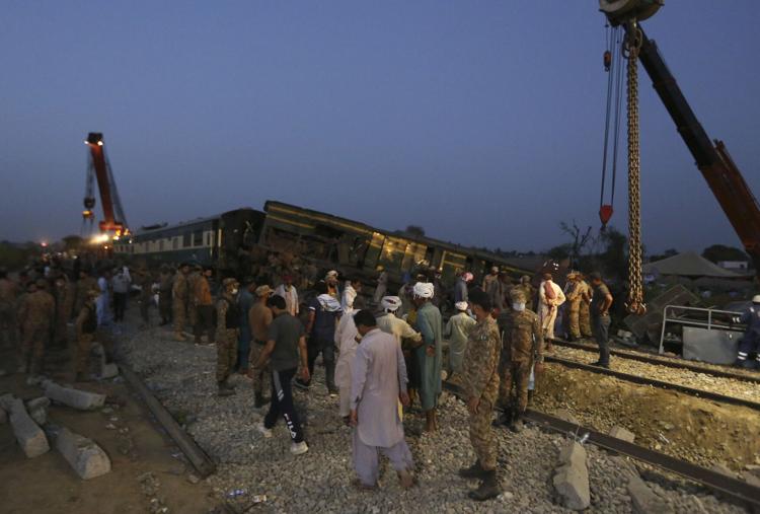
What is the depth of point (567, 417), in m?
6.64
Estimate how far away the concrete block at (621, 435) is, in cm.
569.9
